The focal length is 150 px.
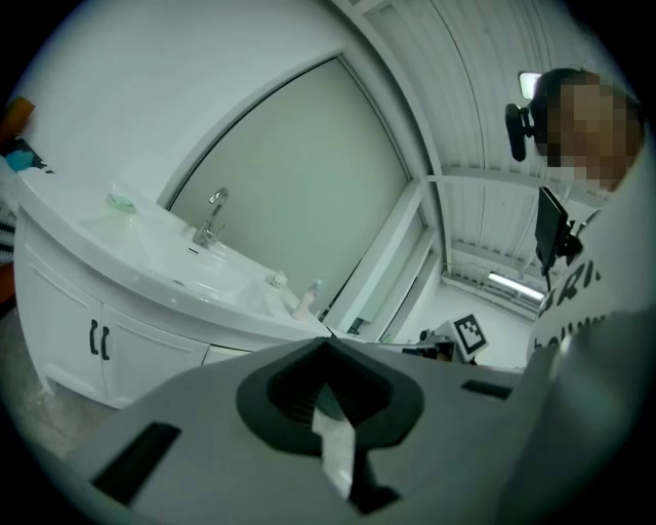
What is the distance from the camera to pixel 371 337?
2.104 meters

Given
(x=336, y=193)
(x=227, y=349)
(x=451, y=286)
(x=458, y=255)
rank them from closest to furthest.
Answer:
1. (x=227, y=349)
2. (x=336, y=193)
3. (x=458, y=255)
4. (x=451, y=286)

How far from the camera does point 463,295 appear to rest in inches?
123.05

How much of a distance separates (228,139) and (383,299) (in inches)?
94.49

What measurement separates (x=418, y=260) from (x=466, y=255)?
1.328 m

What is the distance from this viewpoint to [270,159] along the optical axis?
778 mm

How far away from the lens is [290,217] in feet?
3.258

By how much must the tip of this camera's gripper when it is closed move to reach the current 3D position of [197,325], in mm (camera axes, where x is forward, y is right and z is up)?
(178, -313, -93)

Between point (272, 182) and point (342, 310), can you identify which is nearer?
point (272, 182)

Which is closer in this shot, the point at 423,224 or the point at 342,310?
the point at 342,310

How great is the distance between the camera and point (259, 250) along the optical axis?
0.942 m

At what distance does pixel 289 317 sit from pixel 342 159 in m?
1.163

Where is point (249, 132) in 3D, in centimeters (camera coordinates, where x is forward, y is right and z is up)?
(65.0, -42.7, 72.3)

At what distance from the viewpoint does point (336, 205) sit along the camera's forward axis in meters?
1.185

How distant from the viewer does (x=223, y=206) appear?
72.8 cm

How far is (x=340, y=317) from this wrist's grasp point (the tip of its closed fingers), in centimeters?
145.6

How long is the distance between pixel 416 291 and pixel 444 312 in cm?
150.0

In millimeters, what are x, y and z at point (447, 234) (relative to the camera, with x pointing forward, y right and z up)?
(2275, 2095, 510)

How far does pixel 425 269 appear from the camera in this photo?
9.123ft

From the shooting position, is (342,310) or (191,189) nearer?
(191,189)

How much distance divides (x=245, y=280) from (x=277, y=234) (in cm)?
43.4

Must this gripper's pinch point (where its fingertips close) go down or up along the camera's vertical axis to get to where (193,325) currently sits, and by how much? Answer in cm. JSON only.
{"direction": "down", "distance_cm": 9.2}

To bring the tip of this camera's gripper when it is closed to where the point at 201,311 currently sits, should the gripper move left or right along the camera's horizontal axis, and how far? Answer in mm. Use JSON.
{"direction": "left", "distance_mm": 265}

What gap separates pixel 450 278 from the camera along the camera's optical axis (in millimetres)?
3326

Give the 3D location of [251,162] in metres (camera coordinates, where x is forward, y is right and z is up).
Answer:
(0.726, -0.421, 0.566)

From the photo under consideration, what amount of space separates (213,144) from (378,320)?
2.539m

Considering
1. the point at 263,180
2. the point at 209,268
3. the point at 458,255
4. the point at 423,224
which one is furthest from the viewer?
the point at 458,255
